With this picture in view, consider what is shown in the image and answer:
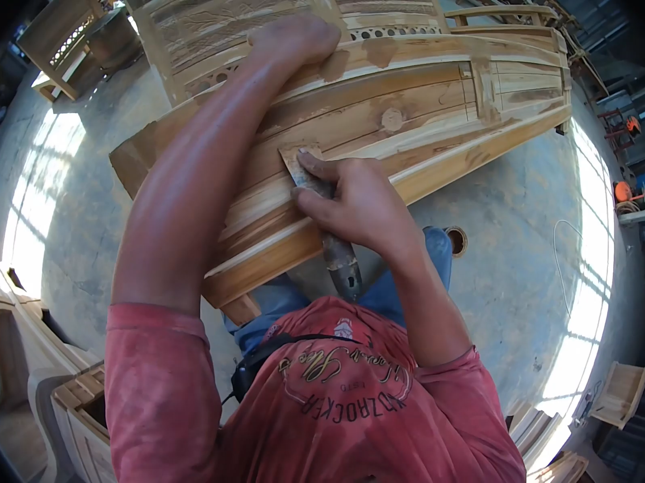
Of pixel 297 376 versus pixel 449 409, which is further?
pixel 297 376

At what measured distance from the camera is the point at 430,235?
0.569m

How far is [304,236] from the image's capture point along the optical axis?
1.070 feet

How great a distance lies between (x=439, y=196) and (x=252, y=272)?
0.816 metres

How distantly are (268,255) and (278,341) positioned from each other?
0.225m

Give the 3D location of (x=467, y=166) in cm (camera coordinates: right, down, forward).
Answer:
(25.7, -13.7, 37.3)

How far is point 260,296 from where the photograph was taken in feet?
1.669

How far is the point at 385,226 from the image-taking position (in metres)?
0.209

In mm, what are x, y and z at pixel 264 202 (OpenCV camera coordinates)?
(-70, -47, 294)

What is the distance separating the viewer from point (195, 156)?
5.77 inches

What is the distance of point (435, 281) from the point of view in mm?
243

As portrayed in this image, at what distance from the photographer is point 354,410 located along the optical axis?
0.226 metres

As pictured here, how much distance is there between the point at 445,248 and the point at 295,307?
38.6 cm

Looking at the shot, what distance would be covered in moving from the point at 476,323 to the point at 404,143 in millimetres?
894

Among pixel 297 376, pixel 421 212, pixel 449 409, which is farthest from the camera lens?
pixel 421 212

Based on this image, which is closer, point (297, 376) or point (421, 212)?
point (297, 376)

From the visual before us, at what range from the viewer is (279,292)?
0.530 m

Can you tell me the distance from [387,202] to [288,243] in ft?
0.507

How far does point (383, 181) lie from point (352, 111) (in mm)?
123

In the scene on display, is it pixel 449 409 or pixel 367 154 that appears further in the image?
pixel 367 154

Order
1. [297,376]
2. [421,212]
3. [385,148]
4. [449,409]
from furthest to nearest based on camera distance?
[421,212]
[385,148]
[297,376]
[449,409]

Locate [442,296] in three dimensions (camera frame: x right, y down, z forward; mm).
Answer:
(133, 60, 248)

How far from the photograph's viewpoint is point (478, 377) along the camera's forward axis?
0.239 metres
